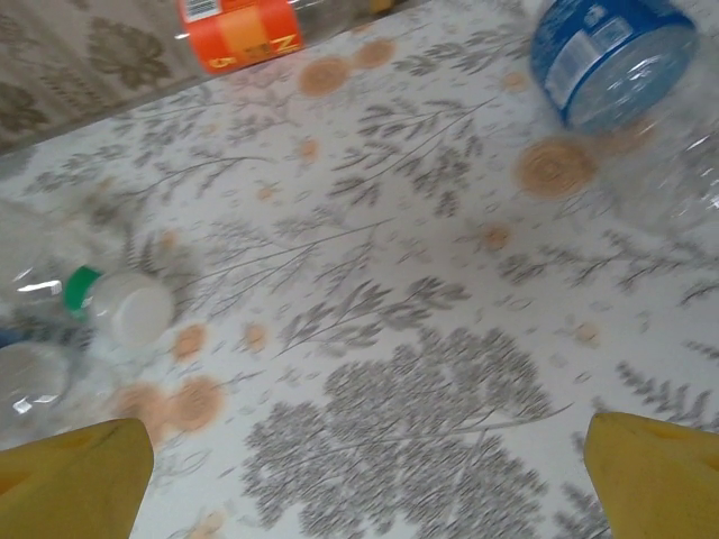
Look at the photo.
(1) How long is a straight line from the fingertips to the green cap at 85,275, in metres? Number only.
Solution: 0.223
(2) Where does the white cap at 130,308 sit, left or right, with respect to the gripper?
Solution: left
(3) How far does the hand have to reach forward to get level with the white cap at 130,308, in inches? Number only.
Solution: 5.4
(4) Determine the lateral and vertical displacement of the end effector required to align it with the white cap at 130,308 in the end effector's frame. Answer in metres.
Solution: left: 0.127; down: 0.048
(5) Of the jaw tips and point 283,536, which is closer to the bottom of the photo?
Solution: point 283,536
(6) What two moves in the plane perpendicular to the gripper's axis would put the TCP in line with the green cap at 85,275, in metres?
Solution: left: 0.158; down: 0.036
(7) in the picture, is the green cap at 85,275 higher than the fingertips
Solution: yes
